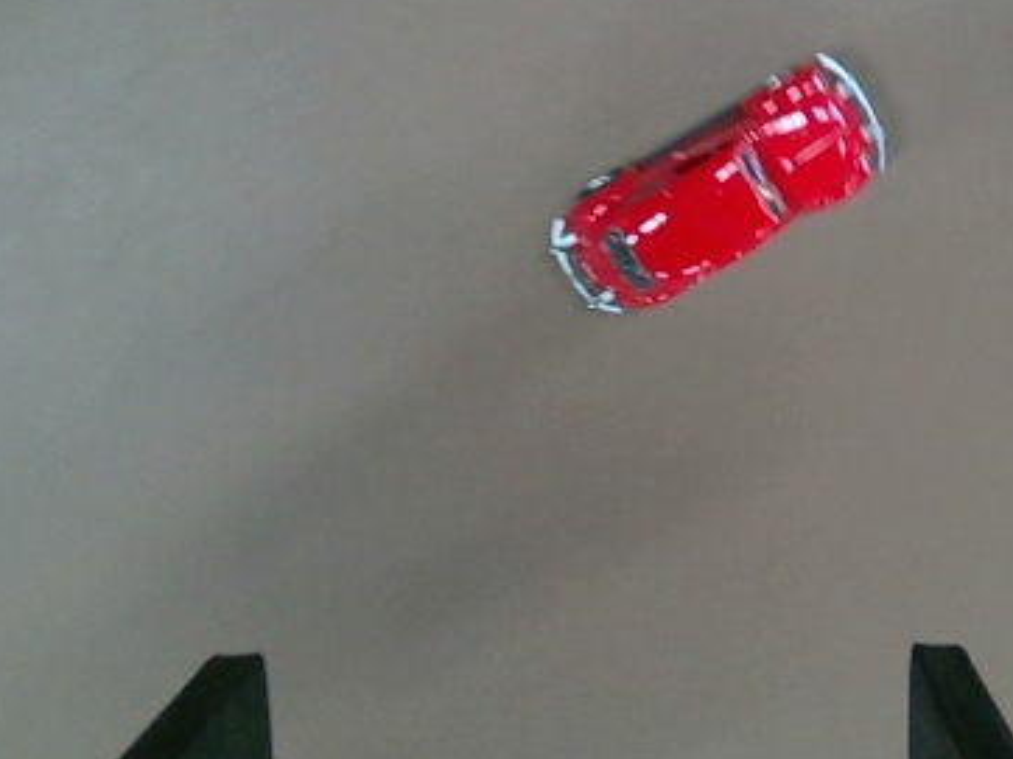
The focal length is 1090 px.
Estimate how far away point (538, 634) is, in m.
0.44
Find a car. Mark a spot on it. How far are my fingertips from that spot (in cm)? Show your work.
Where the fingertips would meet: at (595, 671), depth ≈ 16.4 cm
Car: at (717, 183), depth ≈ 34.5 cm
Forward = object depth - fingertip depth = 34.5 - 16.4 = 18.1 cm
Right of the fingertips ≈ 2.8 cm
Down from the fingertips ≈ -8.7 cm
Distance = √(forward² + right² + down²) = √(18.1² + 2.8² + (-8.7)²) = 20.3 cm
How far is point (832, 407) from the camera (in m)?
0.41
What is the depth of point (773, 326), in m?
0.40
